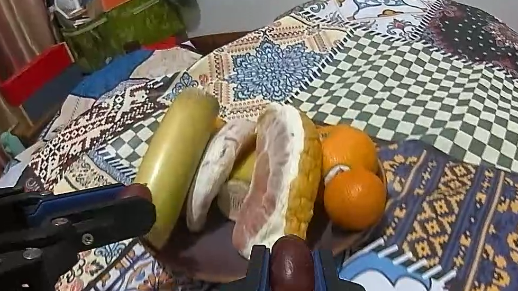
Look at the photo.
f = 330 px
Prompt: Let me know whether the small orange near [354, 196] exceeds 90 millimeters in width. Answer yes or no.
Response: no

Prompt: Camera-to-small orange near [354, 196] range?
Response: ~183 millimeters

